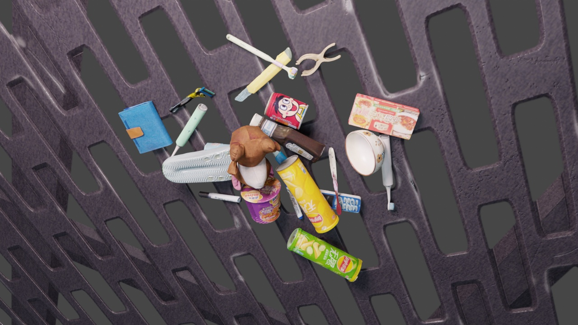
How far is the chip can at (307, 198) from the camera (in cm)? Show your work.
Opposite edges: (285, 160), (331, 229)
True span across the line of sight ≈ 22.1 cm
Span in the image = √((331 - 285)² + (229 - 160)²) = 83 px
Focal length ≈ 410 px
Distance = focal length · true span / span in the image = 410 · 22.1 / 83 = 109.2 cm
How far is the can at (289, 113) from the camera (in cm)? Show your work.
Opposite edges: (267, 102), (303, 117)
True span across the line of sight ≈ 9.6 cm
Span in the image = √((303 - 267)² + (117 - 102)²) = 39 px
Distance = focal length · true span / span in the image = 410 · 9.6 / 39 = 100.9 cm
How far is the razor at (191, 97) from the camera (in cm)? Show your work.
Opposite edges: (169, 111), (213, 92)
True span across the line of sight ≈ 12.6 cm
Span in the image = √((213 - 169)² + (111 - 92)²) = 48 px
Distance = focal length · true span / span in the image = 410 · 12.6 / 48 = 107.6 cm
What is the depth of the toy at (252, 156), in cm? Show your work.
Opposite edges: (254, 126), (254, 187)
True span across the line of sight ≈ 15.5 cm
Span in the image = 187 - 126 = 61 px
Distance = focal length · true span / span in the image = 410 · 15.5 / 61 = 104.2 cm
